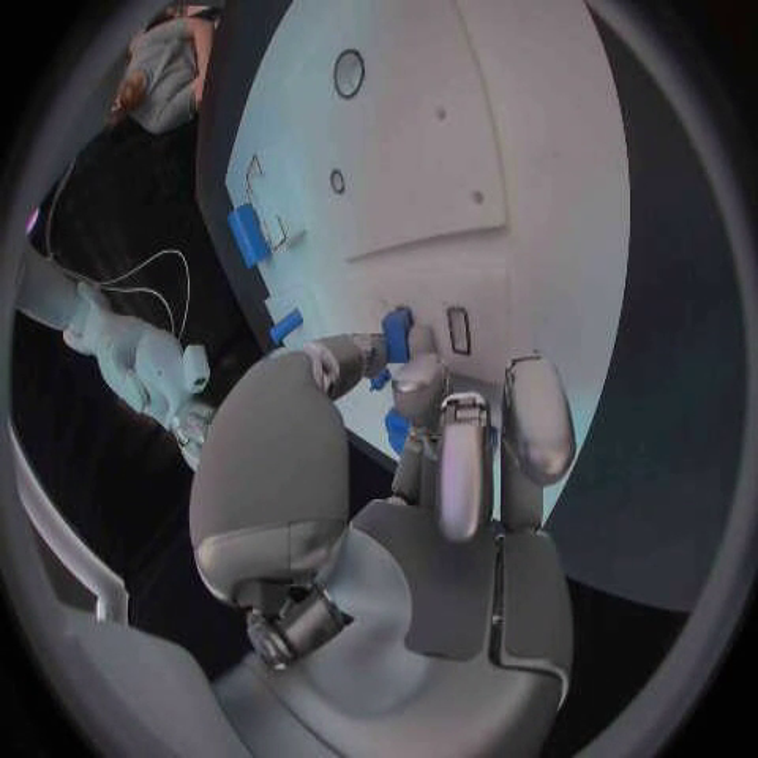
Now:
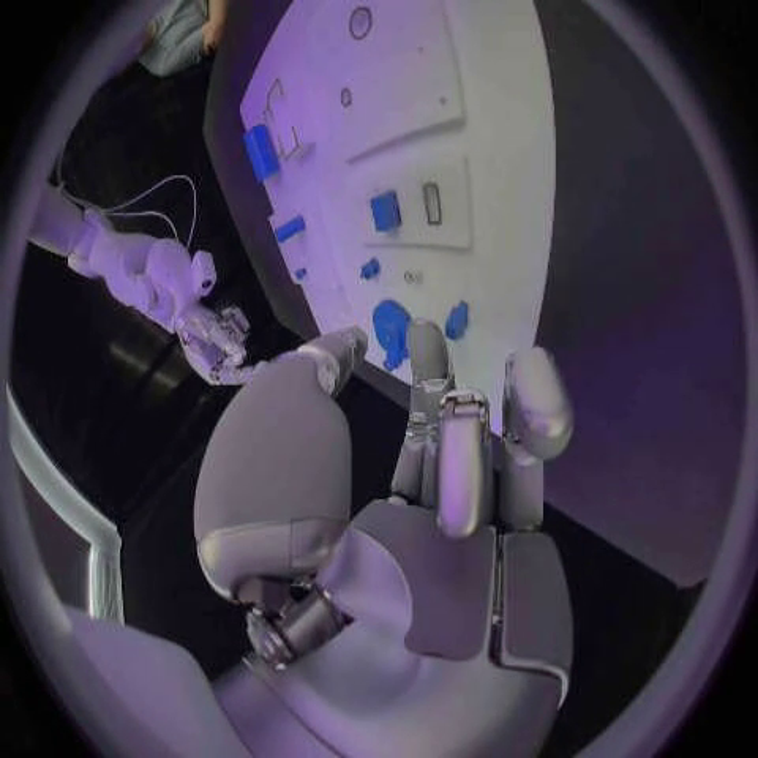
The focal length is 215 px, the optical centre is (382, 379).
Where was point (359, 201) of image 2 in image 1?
[365, 308]
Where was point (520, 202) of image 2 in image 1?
[572, 334]
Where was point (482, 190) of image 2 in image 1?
[525, 315]
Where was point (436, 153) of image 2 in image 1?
[467, 267]
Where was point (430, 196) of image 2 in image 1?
[455, 321]
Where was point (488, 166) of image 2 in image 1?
[536, 287]
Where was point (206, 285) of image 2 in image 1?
[199, 382]
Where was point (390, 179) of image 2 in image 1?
[404, 291]
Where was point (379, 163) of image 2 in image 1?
[388, 268]
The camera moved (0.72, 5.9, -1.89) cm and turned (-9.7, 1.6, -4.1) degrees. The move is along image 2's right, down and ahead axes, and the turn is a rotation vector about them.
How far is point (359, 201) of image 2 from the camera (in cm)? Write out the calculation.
Match in image 1: (365, 308)
Lens distortion: too large to triangulate
Estimated depth ≈ 16.8 cm
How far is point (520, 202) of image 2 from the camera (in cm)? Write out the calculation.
Match in image 1: (572, 334)
Lens distortion: too large to triangulate
Estimated depth ≈ 9.3 cm
